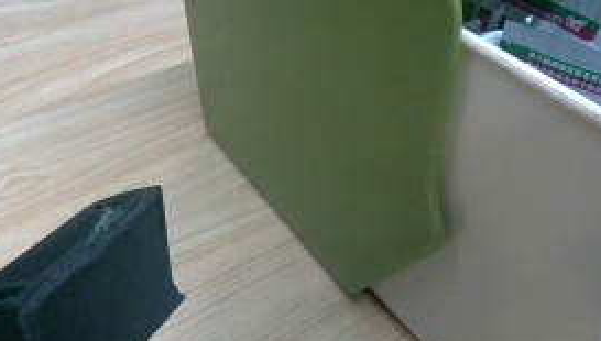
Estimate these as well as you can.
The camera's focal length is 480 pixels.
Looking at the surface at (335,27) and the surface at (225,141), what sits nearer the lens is the surface at (335,27).
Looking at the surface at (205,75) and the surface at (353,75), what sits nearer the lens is the surface at (353,75).
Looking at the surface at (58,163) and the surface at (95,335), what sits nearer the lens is the surface at (95,335).
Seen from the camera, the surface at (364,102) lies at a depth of 121 mm.
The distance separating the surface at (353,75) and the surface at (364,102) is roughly 7 mm.
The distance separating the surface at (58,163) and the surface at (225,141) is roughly 77 mm.
